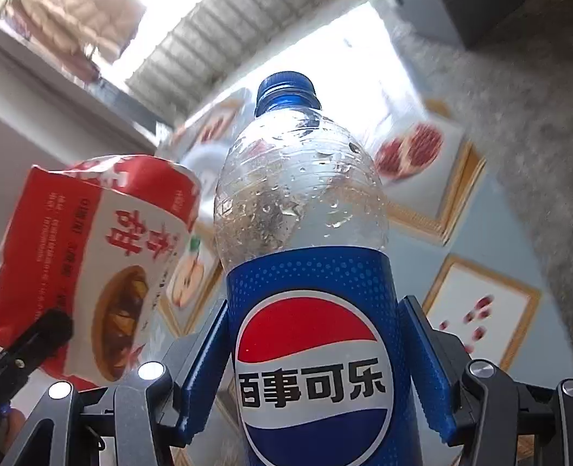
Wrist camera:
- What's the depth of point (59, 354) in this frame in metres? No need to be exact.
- Roughly 0.15 meters.
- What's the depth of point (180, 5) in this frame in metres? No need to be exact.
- Roughly 1.88 meters.
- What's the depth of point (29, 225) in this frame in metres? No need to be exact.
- Roughly 0.15 meters.
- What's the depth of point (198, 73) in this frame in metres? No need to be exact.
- Roughly 2.35 meters.
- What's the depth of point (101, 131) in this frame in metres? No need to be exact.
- Roughly 1.36 meters.
